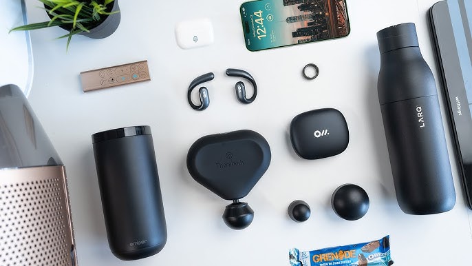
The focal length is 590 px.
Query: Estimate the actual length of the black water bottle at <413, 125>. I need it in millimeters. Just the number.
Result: 271
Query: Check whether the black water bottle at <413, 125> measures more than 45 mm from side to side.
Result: yes
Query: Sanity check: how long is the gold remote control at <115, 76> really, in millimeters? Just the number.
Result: 103
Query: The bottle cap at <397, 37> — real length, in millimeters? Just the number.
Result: 55
